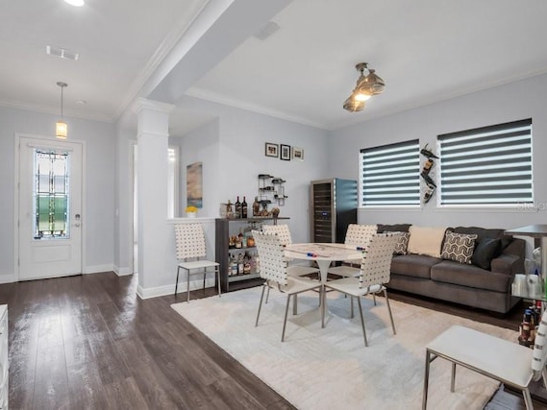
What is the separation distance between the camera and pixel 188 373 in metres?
2.12

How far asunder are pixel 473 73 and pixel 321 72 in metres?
1.89

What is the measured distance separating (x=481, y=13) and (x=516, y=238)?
263 centimetres

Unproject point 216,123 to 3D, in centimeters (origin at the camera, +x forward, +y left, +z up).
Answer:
(455, 87, 125)

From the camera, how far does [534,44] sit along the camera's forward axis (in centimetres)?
311

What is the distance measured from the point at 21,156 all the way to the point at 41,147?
0.31 m

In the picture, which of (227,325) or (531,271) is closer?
(531,271)

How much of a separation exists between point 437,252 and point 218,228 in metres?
3.02

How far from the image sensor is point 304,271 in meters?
3.48

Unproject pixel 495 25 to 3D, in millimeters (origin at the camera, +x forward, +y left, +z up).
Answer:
(2767, -2021, 1639)

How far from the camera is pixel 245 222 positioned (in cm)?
465

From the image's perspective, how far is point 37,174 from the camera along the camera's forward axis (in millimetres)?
4769

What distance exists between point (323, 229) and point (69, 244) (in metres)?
4.38

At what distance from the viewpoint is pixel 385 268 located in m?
2.77

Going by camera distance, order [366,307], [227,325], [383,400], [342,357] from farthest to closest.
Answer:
1. [366,307]
2. [227,325]
3. [342,357]
4. [383,400]

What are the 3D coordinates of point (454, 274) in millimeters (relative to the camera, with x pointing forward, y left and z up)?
(3514, -2095, -802)

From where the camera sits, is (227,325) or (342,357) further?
(227,325)

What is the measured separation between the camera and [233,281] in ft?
14.6

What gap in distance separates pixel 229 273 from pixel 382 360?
8.09ft

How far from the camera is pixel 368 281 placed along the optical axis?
2.62 metres

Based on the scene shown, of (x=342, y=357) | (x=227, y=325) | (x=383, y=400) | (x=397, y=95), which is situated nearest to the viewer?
(x=383, y=400)

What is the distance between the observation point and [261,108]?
4875 mm

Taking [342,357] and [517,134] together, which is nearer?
[342,357]
